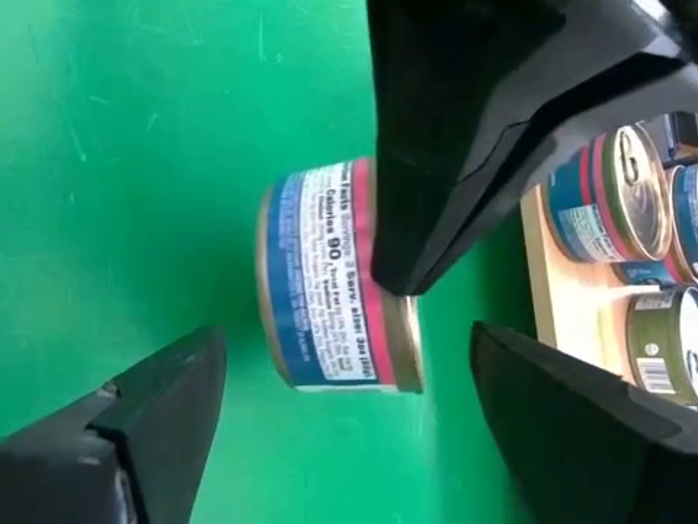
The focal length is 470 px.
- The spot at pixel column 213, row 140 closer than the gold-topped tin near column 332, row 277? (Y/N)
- N
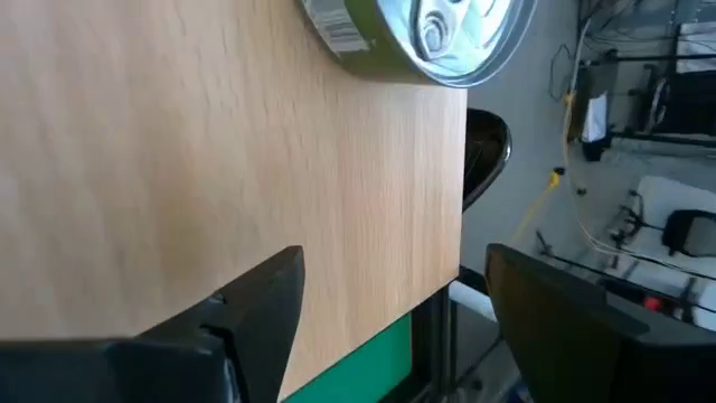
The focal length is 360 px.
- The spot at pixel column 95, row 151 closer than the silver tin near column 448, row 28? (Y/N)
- Y
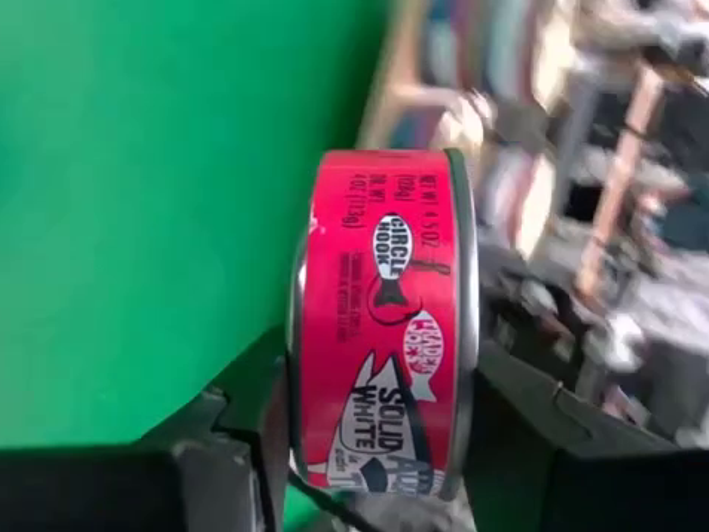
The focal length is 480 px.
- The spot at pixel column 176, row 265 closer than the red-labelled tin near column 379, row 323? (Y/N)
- N
